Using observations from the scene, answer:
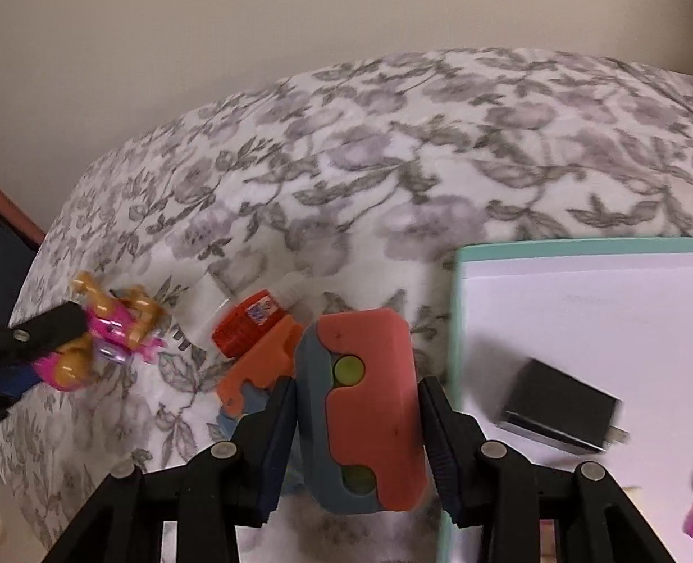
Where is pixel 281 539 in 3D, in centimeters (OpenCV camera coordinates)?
(-3.9, 14.8, 15.6)

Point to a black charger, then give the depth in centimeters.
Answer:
(558,408), 11.4 centimeters

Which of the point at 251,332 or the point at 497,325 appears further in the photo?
the point at 251,332

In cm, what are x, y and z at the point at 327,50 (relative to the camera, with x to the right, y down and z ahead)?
(-2.7, -30.8, 38.5)

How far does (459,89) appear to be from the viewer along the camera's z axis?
0.956 ft

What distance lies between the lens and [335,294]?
0.224m

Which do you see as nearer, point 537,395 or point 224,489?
point 224,489

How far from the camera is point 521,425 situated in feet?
0.388

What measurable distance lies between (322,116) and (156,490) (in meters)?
0.354

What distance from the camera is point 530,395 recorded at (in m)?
0.120

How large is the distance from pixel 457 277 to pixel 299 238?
0.130 metres

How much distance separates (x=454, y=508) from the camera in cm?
6.4

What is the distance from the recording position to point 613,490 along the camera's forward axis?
0.163ft

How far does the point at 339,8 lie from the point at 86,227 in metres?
0.494

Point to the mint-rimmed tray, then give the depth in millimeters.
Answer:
(454, 338), 157 millimeters

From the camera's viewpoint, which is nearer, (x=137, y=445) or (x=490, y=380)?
(x=490, y=380)

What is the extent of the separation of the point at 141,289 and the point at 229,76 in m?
0.351

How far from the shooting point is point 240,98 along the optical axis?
44.0cm

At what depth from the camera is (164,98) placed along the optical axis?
19.26 inches

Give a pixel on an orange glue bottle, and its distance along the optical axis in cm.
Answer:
(252, 318), 21.4 cm
